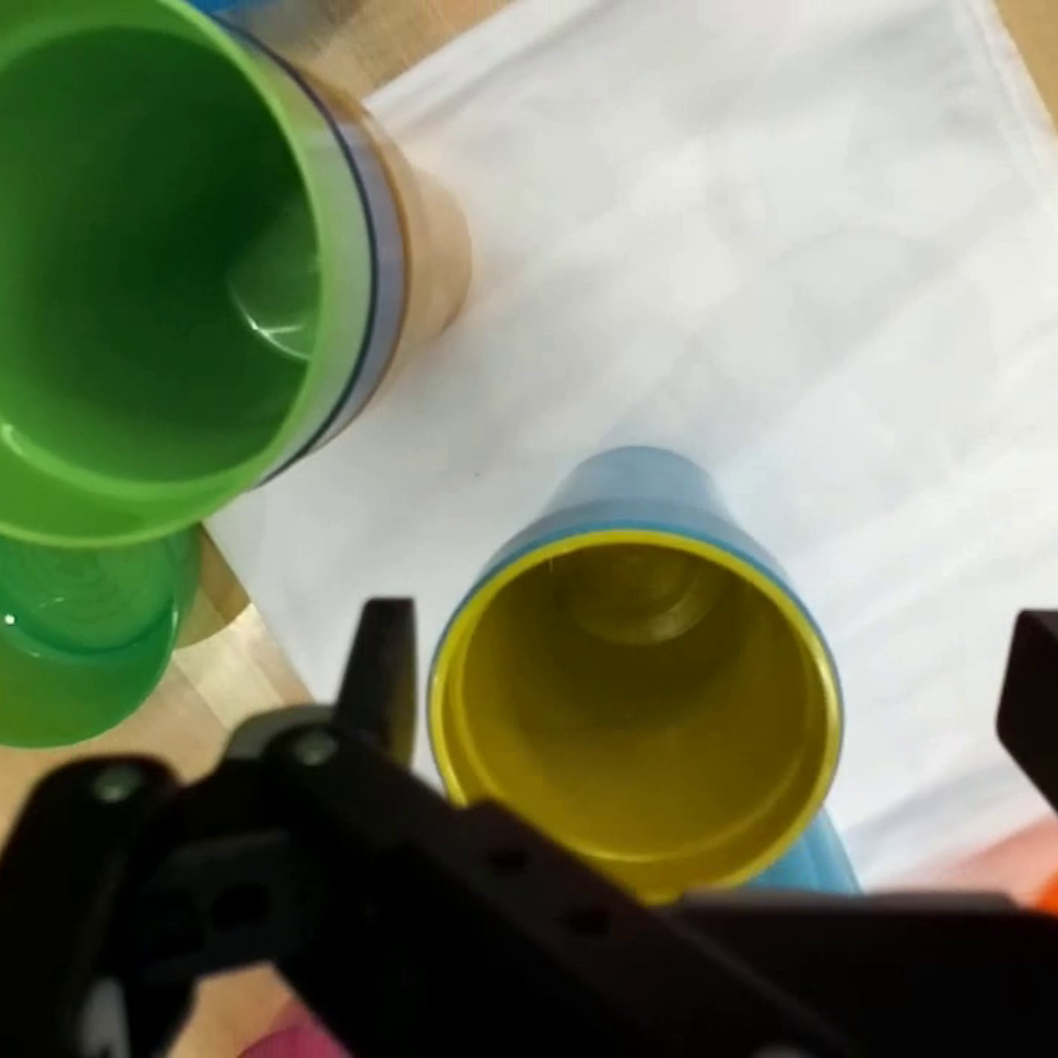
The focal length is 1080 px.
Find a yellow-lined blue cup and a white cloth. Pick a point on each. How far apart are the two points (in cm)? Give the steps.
Yellow-lined blue cup: pixel (632, 692), depth ≈ 33.1 cm
White cloth: pixel (803, 296), depth ≈ 35.0 cm
Offset in the image plane ≈ 13.9 cm
Depth offset = 35.0 - 33.1 = 1.9 cm
Straight-line distance = √(offset in the image plane² + depth offset²) = √(13.9² + 1.9²) = 14.0 cm
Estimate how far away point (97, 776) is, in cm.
10.4
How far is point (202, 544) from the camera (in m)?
0.40
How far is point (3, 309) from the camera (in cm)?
21.0
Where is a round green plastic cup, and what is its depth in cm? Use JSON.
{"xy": [84, 254], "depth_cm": 23.5}
